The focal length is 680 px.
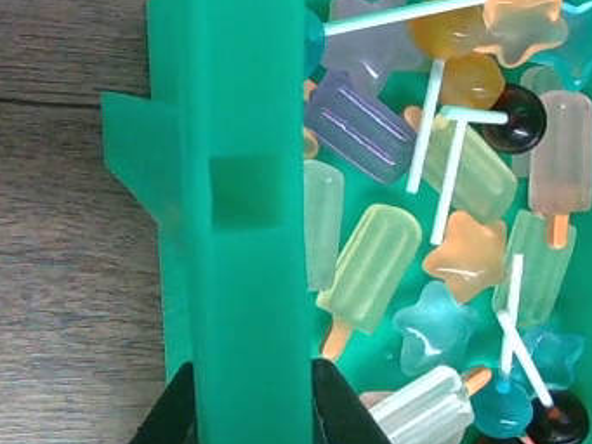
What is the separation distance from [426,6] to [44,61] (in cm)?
7.5

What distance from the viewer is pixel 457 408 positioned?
161mm

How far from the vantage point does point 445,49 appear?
0.459 feet

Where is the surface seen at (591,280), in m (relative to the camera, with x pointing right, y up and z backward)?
(0.071, -0.014, -0.171)

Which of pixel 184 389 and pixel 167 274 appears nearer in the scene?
pixel 184 389

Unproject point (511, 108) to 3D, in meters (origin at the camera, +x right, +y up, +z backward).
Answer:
(0.046, 0.024, -0.146)

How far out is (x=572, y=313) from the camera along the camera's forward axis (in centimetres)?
17.6

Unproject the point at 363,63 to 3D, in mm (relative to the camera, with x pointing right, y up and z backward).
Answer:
(14, 32, -136)

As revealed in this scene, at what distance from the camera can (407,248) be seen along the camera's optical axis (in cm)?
15.0

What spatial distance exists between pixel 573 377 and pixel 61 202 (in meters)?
0.130

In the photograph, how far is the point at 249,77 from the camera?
0.197 feet

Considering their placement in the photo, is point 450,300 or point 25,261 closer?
point 25,261

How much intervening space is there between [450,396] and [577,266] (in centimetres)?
4.6

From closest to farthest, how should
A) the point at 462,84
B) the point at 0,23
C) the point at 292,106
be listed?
1. the point at 292,106
2. the point at 0,23
3. the point at 462,84

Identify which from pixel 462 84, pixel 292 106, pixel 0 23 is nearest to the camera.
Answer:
pixel 292 106

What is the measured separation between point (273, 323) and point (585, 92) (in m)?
0.123

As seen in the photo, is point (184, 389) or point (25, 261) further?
point (25, 261)

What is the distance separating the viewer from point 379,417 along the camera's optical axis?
6.12 inches

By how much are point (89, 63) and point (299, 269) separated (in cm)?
8.1

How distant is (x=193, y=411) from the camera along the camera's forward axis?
75mm

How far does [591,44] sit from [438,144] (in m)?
0.043

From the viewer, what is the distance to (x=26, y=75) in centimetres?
12.4

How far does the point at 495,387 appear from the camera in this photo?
16.5cm
